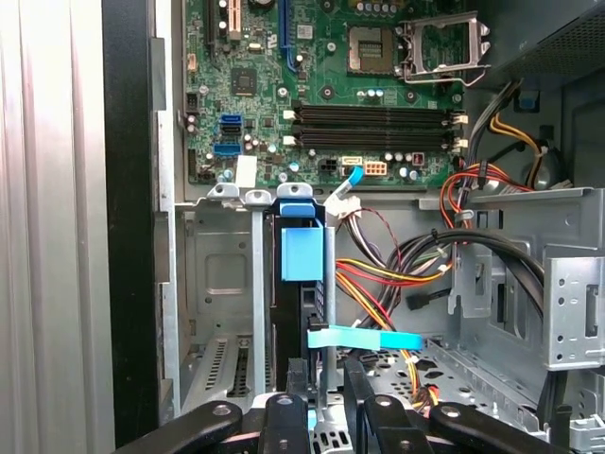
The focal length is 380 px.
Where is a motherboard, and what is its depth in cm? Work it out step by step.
Pixel: (297, 95)
Opposite edges: (185, 95), (462, 95)
Size in pixels = 462 − 185 = 277 px
True size ≈ 24.1 cm
Depth = focal length × true size / size in pixels = 380 × 24.1 / 277 = 33.1 cm
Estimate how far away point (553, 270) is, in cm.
19.4
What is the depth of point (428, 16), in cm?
32.6
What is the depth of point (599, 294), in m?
0.20
